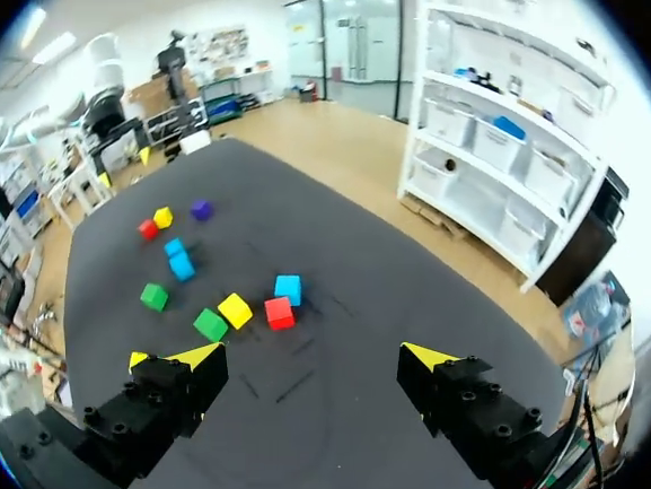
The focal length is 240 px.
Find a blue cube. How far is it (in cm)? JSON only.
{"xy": [287, 282], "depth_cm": 30.9}
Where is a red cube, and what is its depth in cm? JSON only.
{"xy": [280, 315], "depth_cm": 28.1}
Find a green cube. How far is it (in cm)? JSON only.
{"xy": [209, 322], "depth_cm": 27.2}
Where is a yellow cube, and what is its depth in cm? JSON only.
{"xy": [235, 310], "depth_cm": 28.5}
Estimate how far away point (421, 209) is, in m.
1.524
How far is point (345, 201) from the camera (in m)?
0.468
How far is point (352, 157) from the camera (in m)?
2.077
